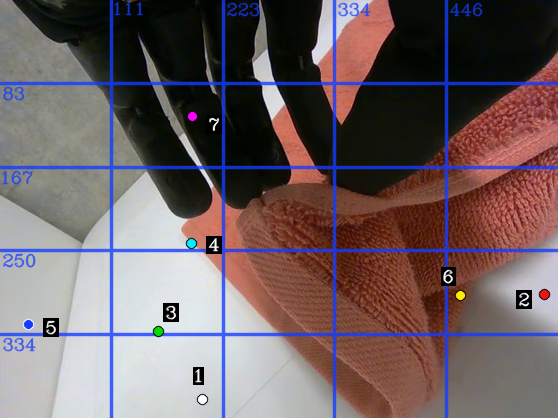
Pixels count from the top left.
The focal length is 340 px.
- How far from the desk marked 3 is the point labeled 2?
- ~26.4 cm
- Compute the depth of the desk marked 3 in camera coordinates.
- ~28.5 cm
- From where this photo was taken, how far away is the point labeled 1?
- ~21.0 cm
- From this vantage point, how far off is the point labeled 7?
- ~11.8 cm
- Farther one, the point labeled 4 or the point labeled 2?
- The point labeled 4
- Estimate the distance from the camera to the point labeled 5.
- ~38.4 cm
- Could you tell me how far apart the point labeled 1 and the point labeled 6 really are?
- ~16.2 cm
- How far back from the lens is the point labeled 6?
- ~14.5 cm
